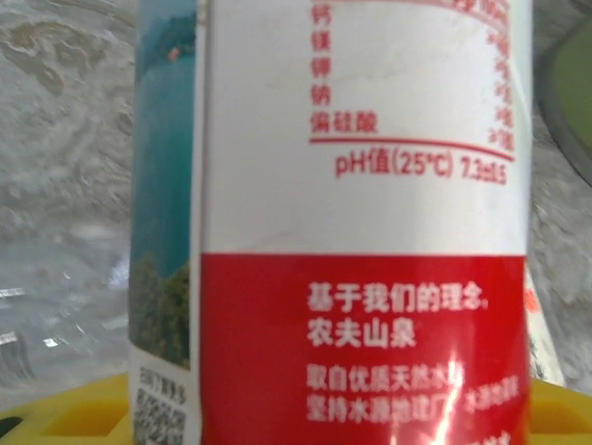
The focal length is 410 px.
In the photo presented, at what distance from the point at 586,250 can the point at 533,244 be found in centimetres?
7.1

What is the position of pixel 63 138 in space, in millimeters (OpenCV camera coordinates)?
(-129, -47, 231)

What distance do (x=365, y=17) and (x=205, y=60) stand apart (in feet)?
0.070

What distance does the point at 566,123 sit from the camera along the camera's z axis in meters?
0.398

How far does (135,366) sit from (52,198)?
0.638 ft

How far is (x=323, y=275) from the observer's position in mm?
49

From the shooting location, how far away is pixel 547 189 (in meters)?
0.375

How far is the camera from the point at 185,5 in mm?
55

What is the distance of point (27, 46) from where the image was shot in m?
0.240

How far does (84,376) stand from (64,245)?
66 millimetres

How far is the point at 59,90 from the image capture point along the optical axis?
239 mm

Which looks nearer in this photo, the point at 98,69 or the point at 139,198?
the point at 139,198

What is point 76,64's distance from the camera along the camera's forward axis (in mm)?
247

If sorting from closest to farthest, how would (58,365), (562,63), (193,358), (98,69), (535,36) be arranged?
(193,358) < (58,365) < (98,69) < (562,63) < (535,36)

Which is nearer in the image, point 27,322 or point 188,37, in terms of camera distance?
point 188,37

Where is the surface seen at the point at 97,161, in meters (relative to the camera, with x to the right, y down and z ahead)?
(-0.112, -0.034, 0.233)

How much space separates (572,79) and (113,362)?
46.0cm

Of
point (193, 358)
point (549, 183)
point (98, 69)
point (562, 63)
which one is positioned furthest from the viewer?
point (562, 63)

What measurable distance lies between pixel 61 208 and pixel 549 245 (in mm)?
374

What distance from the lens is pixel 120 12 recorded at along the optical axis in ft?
0.884

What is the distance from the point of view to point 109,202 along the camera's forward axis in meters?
0.229

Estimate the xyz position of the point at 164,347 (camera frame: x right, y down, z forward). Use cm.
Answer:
(-1.7, 1.7, 5.5)
